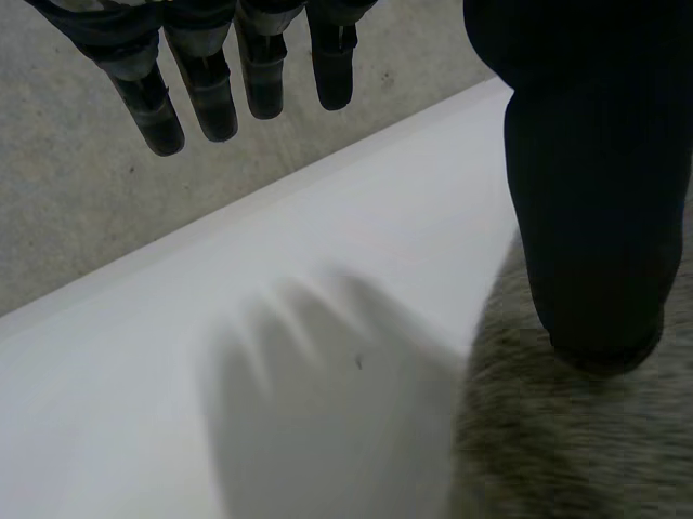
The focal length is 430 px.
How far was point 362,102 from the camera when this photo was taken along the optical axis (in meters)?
0.694

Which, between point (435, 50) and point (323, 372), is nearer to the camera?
point (323, 372)

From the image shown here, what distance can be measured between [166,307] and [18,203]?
369 millimetres

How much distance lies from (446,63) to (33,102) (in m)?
0.622

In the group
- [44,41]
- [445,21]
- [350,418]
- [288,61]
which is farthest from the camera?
[445,21]

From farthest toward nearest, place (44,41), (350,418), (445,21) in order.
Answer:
(445,21)
(44,41)
(350,418)

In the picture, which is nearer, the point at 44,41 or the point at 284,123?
the point at 44,41

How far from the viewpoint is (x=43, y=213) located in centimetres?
54.9

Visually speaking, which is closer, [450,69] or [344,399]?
[344,399]

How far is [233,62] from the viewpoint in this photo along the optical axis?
23.63 inches

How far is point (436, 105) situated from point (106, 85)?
0.503 metres

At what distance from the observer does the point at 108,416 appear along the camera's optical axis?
0.214 m

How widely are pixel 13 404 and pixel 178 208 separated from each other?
382mm

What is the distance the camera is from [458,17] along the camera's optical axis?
28.86 inches

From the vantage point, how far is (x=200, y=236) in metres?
0.498

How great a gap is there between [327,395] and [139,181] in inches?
20.86

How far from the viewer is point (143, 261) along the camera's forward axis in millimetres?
506

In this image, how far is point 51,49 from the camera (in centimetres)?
51.4

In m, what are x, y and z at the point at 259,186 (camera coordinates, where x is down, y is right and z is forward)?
(-0.119, -0.136, 0.656)

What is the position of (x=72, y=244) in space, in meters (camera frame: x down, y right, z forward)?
(-0.025, -0.372, 0.570)

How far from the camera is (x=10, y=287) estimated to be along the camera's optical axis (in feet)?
1.809

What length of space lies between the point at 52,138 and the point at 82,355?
37.2 centimetres

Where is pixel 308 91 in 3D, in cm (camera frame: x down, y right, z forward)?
(-26.5, -6.1, 65.4)
